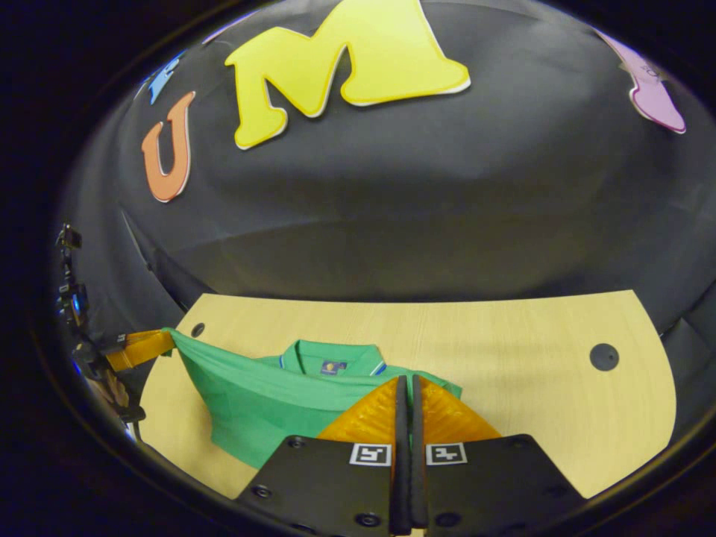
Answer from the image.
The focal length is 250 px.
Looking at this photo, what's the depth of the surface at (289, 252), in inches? 16.9 in
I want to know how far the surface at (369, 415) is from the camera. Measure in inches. 3.5 in
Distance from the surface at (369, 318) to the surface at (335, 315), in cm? 7.0 cm
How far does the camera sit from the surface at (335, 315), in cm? 44.1 cm
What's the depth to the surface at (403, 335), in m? 0.359 m
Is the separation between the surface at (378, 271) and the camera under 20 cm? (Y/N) N
